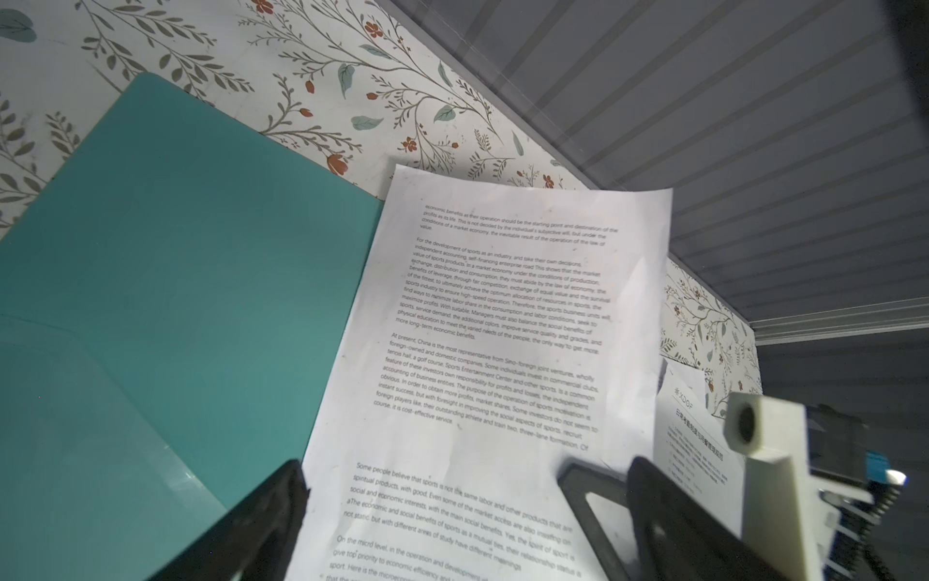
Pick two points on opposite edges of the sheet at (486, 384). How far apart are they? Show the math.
Actual size ≈ 20.7 cm
Edges: (332, 371), (654, 400)
Size in the image = √((654 − 332)² + (400 − 371)²) = 323 px
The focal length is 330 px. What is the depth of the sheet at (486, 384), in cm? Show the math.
Distance from the camera = focal length × actual size / size in the image = 330 × 20.7 / 323 = 21.1 cm
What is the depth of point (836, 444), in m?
0.157
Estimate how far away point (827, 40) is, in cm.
30.3
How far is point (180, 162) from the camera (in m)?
0.201
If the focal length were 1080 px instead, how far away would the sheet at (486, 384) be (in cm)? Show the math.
Distance from the camera = focal length × actual size / size in the image = 1080 × 20.7 / 323 = 69.2 cm
